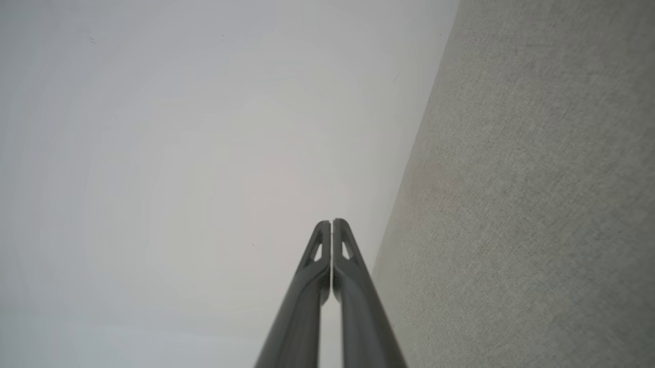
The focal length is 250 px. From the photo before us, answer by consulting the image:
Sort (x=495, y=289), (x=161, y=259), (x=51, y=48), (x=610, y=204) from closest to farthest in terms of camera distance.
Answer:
1. (x=610, y=204)
2. (x=495, y=289)
3. (x=51, y=48)
4. (x=161, y=259)

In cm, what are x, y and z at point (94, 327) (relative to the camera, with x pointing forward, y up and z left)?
(74.0, -44.2, 71.7)

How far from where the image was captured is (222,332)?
80.0 cm

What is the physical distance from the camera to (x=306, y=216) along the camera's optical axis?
631 millimetres

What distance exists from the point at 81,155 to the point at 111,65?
0.214 metres

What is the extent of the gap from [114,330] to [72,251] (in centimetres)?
31.4

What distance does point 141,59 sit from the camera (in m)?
0.474

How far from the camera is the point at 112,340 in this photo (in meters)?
0.759

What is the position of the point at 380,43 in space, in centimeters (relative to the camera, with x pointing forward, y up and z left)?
(48.7, 27.6, -10.4)

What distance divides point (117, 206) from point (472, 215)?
72.7cm

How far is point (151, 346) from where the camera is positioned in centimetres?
78.7

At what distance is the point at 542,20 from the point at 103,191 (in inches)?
31.26

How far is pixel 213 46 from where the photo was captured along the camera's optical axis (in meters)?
0.481

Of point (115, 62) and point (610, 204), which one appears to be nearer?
point (610, 204)

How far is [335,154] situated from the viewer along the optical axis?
59.2cm

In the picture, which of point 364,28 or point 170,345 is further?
point 170,345

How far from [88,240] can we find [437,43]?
36.38 inches

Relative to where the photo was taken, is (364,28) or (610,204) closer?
(610,204)

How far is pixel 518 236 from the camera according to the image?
0.167m

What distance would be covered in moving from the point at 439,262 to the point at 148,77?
60.3 centimetres

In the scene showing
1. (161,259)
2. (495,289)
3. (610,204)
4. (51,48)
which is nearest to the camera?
(610,204)

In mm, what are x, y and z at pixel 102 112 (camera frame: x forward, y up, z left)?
(507, 151, 469)

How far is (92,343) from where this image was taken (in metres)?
0.752
